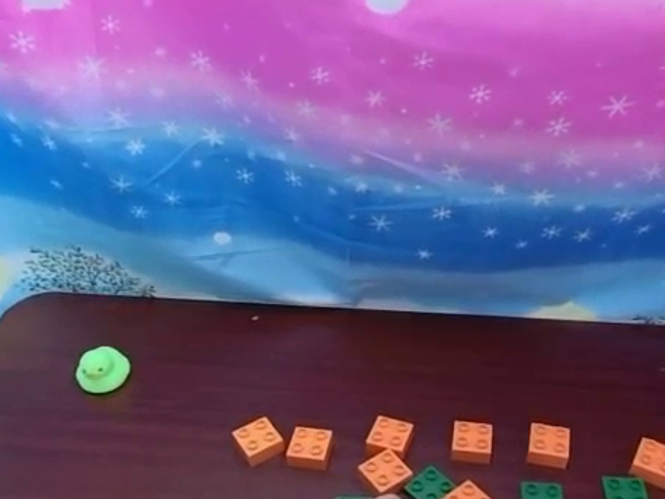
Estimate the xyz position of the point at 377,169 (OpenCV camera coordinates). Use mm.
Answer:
(36, -70, 551)

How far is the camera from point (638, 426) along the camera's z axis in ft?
1.918

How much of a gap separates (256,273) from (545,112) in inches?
13.08

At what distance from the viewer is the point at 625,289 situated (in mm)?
676

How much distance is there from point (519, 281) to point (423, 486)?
238 mm

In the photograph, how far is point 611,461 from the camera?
55.2 cm

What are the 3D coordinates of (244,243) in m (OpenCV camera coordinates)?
(-0.082, -0.006, 0.670)

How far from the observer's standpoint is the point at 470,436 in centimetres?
56.3

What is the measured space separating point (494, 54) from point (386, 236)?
0.208m

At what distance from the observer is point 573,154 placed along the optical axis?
51.3 centimetres

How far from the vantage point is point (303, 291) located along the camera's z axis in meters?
0.703

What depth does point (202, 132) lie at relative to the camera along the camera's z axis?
23.98 inches

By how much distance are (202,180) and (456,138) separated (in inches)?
9.52

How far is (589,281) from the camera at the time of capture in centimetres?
66.8

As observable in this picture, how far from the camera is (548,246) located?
60.2 cm

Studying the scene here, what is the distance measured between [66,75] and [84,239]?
212 mm

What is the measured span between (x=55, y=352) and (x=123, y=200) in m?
0.193

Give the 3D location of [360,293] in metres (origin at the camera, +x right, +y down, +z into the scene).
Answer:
(0.029, 0.049, 0.696)
